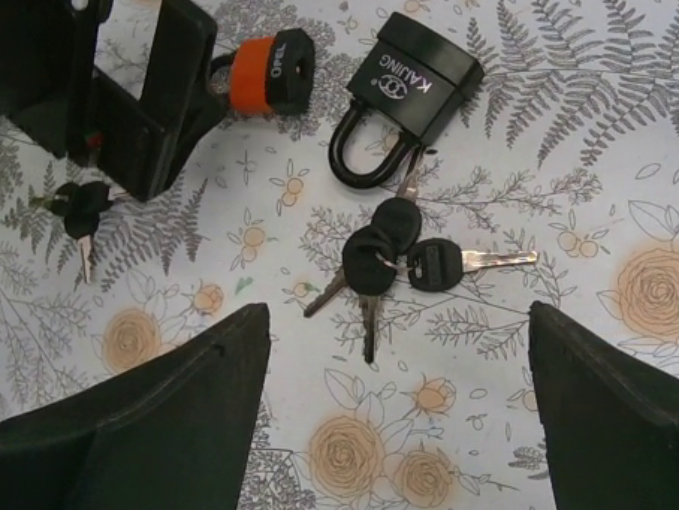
(1) If the picture were mirrored vertically, on which side of the black-headed key near 437,262 would the orange-bodied padlock near 274,68 show up, left or right?
Solution: Left
(2) Viewed from the camera, which direction does the black padlock near 418,78 move if it trades places with the orange-bodied padlock near 274,68: left or right?
Solution: Left
(3) In a Cartesian frame with y pointing up over the image, would subtracting the y of the black-headed key near 437,262 from the y of the orange-bodied padlock near 274,68 give a negative or positive number?
Solution: Positive
(4) If y increases upward from the bottom of the image, is the y of the black-headed key near 437,262 minus the y of the black padlock near 418,78 negative or positive?
Solution: Negative
